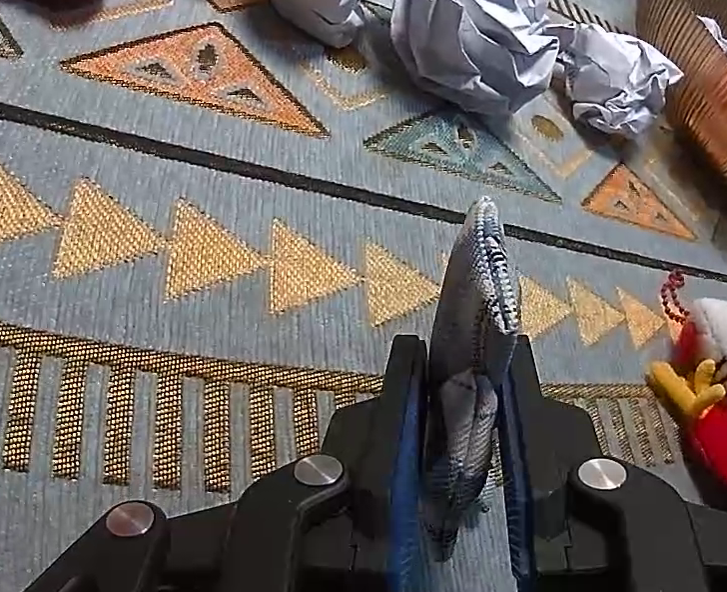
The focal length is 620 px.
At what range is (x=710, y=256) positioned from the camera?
0.907ft

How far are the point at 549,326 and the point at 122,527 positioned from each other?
0.508ft

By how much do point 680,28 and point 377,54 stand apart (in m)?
0.162

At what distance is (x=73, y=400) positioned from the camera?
0.118 m

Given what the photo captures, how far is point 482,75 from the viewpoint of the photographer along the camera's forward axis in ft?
0.702

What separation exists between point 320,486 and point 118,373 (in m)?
0.067

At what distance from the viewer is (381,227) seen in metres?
0.183

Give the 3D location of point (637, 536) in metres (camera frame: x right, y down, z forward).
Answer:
(0.031, 0.030, 0.064)

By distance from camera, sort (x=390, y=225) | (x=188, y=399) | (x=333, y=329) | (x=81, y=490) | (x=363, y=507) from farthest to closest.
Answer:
(x=390, y=225) > (x=333, y=329) > (x=188, y=399) > (x=81, y=490) > (x=363, y=507)

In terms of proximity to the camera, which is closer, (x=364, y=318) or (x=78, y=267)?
(x=78, y=267)

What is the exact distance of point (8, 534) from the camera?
9.8cm

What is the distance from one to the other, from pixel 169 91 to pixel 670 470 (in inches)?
7.95

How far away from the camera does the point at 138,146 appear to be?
0.155m

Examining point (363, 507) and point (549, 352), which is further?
point (549, 352)

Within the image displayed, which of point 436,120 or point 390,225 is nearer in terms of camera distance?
point 390,225

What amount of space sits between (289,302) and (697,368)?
0.150 meters

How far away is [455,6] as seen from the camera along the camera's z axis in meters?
0.187

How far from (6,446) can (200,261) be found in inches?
2.62

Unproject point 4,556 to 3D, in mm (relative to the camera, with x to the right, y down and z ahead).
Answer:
(-70, 52, 96)

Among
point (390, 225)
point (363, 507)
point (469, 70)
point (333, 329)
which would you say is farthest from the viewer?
point (469, 70)

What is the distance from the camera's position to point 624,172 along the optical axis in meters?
0.275

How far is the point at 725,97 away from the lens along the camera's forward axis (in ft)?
0.811

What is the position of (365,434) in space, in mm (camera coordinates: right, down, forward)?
(0, 21, 92)
